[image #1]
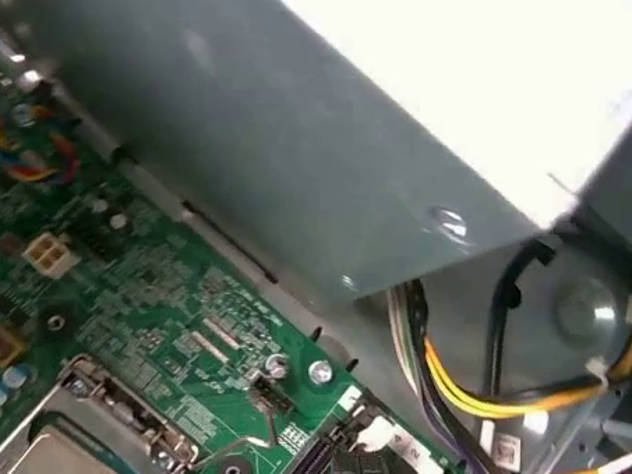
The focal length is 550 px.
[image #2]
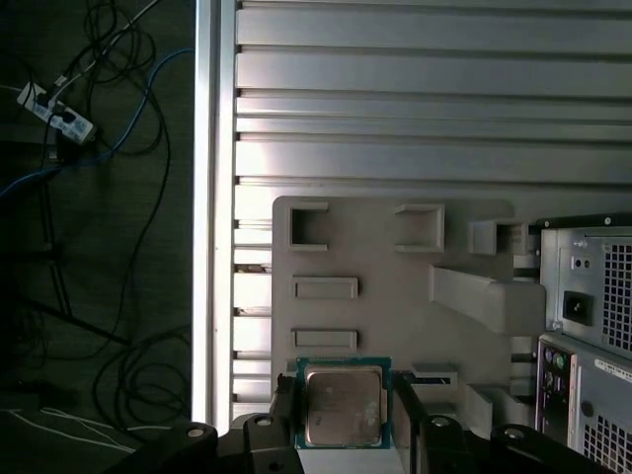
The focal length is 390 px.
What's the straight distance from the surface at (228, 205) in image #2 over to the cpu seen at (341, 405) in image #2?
241 mm.
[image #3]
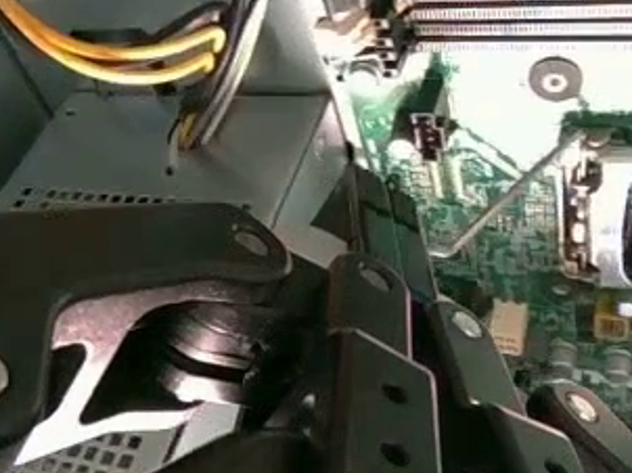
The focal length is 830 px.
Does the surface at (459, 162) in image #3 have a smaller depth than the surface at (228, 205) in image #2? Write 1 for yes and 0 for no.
1
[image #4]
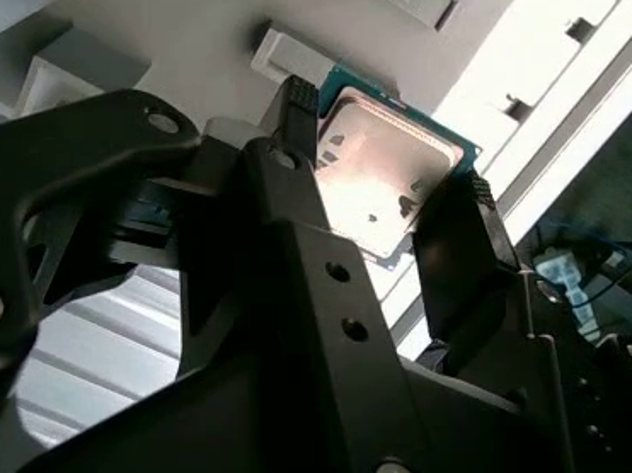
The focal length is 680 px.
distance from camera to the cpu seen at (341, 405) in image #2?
150 mm.
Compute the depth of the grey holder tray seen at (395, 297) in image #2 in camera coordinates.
349 mm.
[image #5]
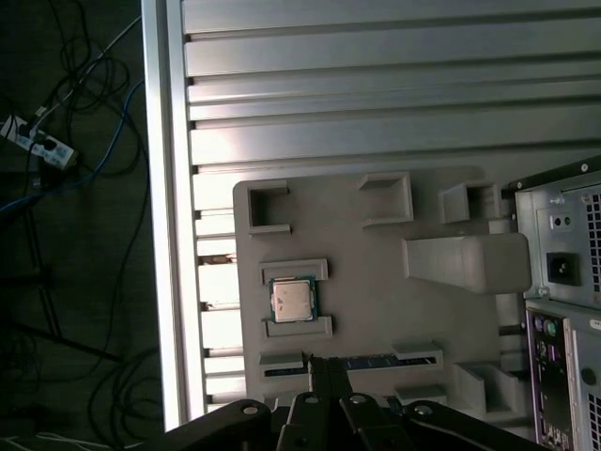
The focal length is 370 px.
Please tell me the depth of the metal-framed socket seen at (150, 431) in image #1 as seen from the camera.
172 mm.
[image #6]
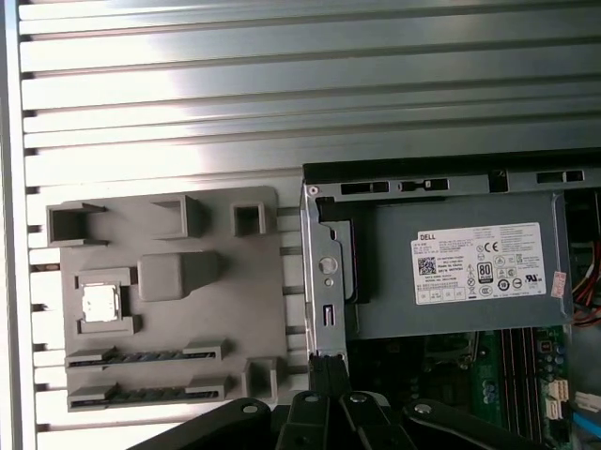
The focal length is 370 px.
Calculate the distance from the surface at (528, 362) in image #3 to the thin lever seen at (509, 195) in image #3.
81 mm.
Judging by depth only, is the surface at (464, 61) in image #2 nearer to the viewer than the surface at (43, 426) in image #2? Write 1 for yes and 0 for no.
1
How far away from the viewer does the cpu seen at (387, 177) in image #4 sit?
148 mm.
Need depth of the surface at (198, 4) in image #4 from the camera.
254 mm.
